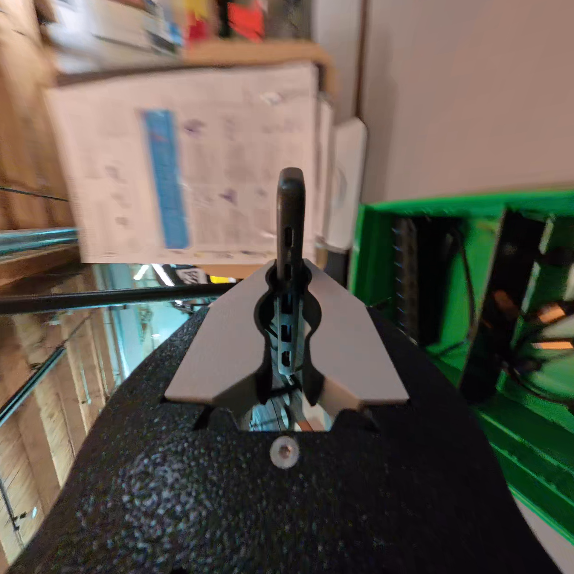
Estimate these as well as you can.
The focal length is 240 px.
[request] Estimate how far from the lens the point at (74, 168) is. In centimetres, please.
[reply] It's 42.4 centimetres away.
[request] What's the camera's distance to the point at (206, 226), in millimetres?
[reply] It's 413 millimetres away.
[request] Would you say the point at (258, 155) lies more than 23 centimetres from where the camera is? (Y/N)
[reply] Y
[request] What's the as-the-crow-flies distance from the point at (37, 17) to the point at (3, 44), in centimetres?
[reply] Best guess: 165.9 centimetres.
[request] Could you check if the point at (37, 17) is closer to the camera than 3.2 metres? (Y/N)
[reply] N
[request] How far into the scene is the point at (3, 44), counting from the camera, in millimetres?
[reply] That's 3508 millimetres.
